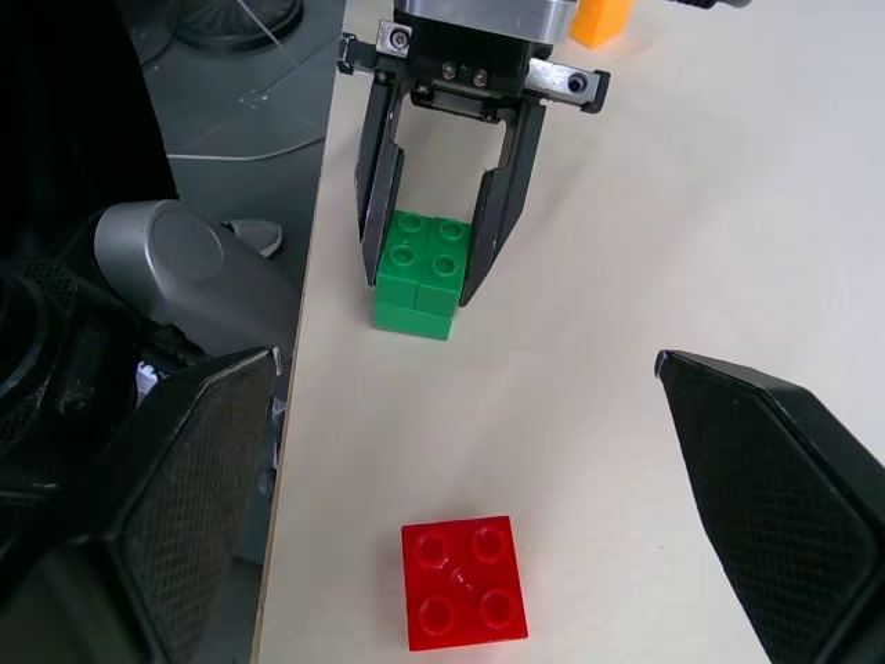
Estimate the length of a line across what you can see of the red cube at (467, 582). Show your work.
Physical size ≈ 3.1 cm
Edge pixels: (405, 589), (519, 577)
Size in the image = √((519 − 405)² + (589 − 577)²) = 115 px
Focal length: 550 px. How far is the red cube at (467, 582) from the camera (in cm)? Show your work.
Distance = focal length × physical size ÷ size in the image = 550 × 3.1 ÷ 115 = 14.8 cm
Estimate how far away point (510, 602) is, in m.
0.141
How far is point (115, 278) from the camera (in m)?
0.355
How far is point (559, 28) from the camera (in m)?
0.164
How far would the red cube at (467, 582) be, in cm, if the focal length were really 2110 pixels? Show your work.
Distance = focal length × physical size ÷ size in the image = 2110 × 3.1 ÷ 115 = 56.9 cm
